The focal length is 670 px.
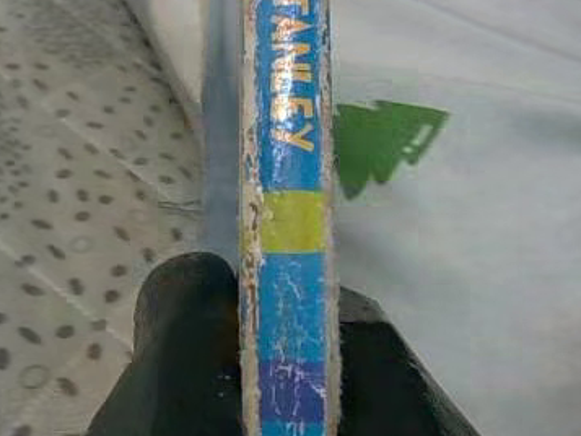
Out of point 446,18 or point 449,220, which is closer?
point 449,220

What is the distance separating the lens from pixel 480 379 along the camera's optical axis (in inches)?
8.58

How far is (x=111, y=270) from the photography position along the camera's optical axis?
0.885ft

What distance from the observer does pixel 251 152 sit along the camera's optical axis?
0.234 ft

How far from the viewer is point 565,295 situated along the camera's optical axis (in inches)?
8.73

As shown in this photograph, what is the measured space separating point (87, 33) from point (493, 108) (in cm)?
25.7

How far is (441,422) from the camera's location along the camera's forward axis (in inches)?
2.54

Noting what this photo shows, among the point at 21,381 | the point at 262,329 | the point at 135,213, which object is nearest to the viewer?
the point at 262,329

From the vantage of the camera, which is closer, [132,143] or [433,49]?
[433,49]

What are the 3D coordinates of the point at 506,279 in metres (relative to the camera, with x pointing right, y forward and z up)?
(0.070, 0.225, -0.020)

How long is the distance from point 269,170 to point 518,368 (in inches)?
6.80

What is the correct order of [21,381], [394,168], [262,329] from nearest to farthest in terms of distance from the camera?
[262,329], [21,381], [394,168]

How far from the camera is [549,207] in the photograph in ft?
0.770

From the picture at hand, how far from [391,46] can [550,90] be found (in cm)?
6.2

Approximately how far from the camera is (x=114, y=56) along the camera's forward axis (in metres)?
0.399

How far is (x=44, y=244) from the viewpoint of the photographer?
0.258 metres

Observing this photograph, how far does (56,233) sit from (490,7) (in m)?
0.202

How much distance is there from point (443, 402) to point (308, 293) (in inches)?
0.73

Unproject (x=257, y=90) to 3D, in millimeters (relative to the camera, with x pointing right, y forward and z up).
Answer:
(-4, 74, 14)

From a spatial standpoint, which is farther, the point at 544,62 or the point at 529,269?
the point at 544,62

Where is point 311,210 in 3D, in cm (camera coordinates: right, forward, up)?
(0.2, 6.8, 0.1)

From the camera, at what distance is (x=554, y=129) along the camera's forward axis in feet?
0.817

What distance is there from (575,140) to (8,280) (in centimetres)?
21.0
